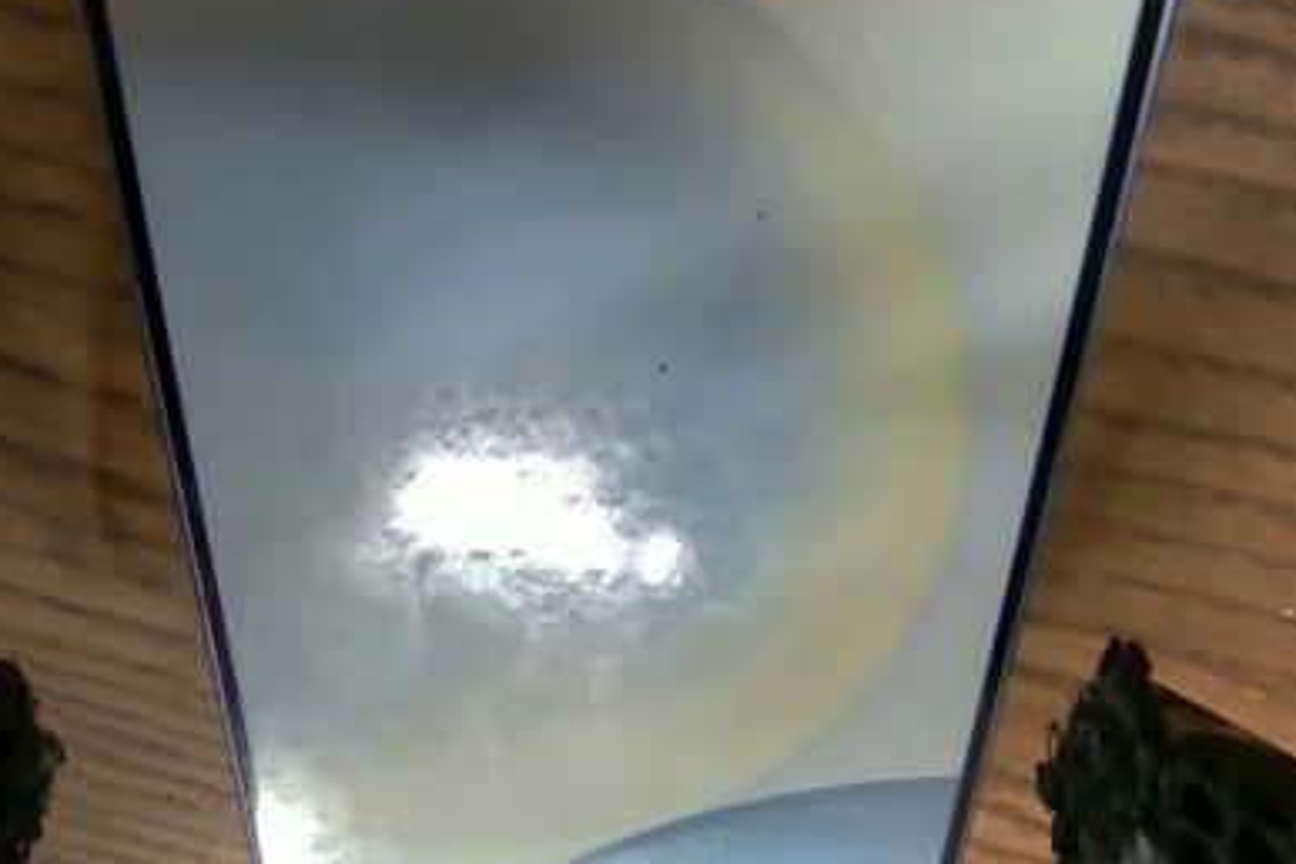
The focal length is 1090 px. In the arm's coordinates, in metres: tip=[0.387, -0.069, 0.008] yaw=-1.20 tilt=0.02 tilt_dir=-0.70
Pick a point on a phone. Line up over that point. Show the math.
Phone: at (631, 38)
Where the gripper would land: (561, 648)
Offset right in the picture ≈ 0.005 m
Offset up in the picture ≈ 0.057 m
Picture right, in the arm's axes = (cos(yaw), sin(yaw)) = (cos(-1.20), sin(-1.20)) = (0.362, -0.932)
Picture up, in the arm's axes = (-sin(yaw), cos(yaw)) = (0.932, 0.362)
Move = offset right * picture right + offset up * picture up = 0.005 * (0.362, -0.932) + 0.057 * (0.932, 0.362) = (0.055, 0.016) m
Target = tip + move = (0.387, -0.069) + (0.055, 0.016) = (0.442, -0.053) m
Distance to move = sqrt(0.055^2 + 0.016^2) = 0.057 m
Lined up before moving (within 0.02 m)? 0.057 >= 0.02, so no
